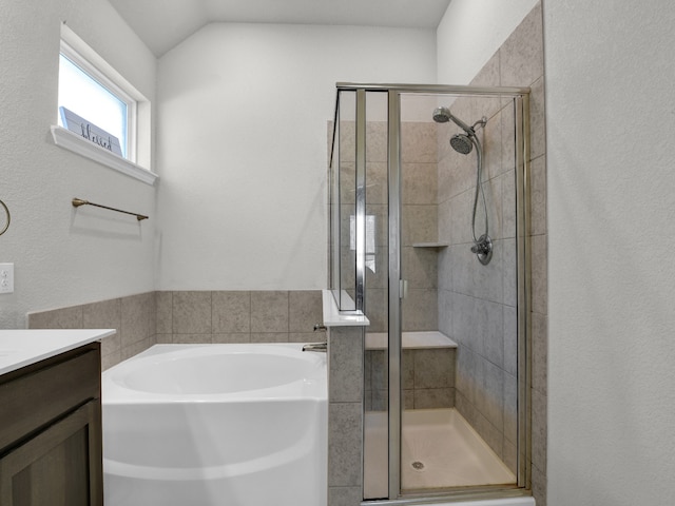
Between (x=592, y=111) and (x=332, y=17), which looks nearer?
(x=592, y=111)

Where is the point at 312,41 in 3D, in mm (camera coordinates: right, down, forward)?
(-183, -1562, 2562)

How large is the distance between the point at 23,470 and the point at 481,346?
148 centimetres

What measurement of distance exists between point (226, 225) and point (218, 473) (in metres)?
1.58

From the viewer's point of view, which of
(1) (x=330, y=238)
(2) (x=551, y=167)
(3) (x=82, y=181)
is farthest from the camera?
(1) (x=330, y=238)

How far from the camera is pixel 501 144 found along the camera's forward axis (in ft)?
4.75

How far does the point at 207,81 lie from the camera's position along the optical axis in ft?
8.27

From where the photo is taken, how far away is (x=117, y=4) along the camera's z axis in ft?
6.64

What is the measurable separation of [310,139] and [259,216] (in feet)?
2.22

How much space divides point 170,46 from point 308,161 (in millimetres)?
1278

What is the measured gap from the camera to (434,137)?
1.41 metres

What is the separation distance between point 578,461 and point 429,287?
75 centimetres

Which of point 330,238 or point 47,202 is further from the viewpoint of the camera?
point 330,238

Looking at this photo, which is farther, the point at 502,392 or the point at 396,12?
the point at 396,12

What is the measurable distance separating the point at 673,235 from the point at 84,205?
7.52ft

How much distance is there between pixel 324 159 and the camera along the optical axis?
2.55 metres

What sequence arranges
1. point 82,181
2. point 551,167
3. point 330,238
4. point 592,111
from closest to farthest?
point 592,111 → point 551,167 → point 82,181 → point 330,238

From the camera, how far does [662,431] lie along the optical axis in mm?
876

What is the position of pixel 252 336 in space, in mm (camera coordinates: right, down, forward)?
(-610, 603, 2492)

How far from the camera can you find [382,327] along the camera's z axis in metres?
1.41

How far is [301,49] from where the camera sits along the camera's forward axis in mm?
2555

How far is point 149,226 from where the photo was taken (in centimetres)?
243

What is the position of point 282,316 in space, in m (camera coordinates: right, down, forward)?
(-0.40, 0.46, 2.51)
